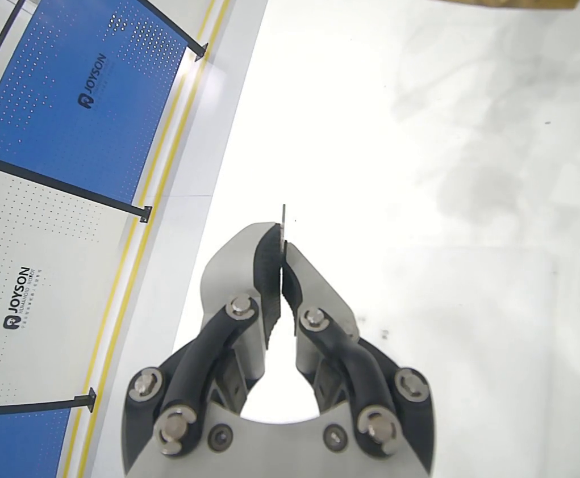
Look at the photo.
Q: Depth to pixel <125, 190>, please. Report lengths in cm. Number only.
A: 190
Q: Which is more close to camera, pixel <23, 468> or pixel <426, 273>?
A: pixel <426, 273>
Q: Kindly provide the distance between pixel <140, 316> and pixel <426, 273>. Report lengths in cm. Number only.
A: 188
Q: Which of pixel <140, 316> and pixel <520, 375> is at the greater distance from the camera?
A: pixel <140, 316>
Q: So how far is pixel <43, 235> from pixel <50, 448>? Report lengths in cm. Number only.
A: 145
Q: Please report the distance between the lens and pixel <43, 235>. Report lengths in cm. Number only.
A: 157
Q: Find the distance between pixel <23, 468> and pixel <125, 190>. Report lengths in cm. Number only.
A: 197
